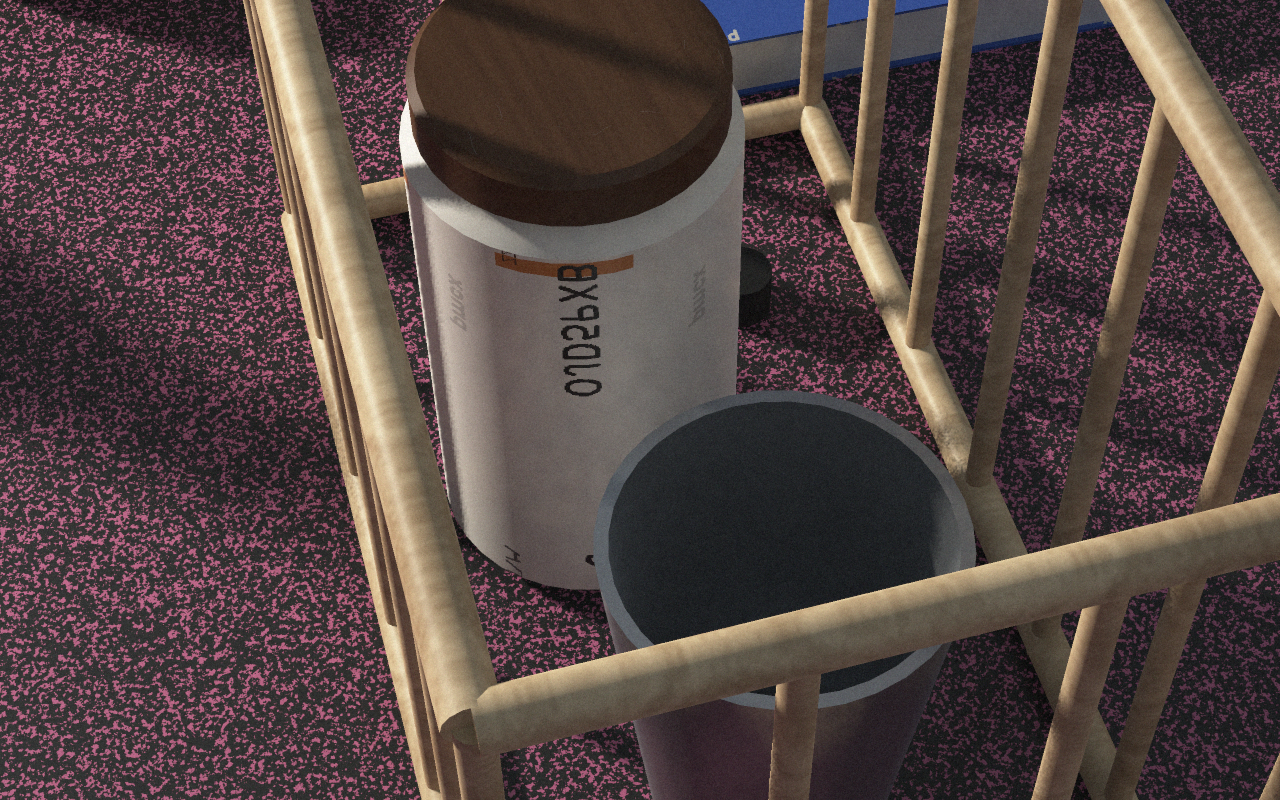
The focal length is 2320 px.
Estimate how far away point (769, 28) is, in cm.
67.6
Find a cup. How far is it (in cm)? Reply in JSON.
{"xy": [769, 547], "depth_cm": 52.3}
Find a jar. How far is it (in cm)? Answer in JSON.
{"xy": [569, 251], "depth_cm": 47.9}
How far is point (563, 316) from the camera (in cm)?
49.4
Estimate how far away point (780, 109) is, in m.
0.672
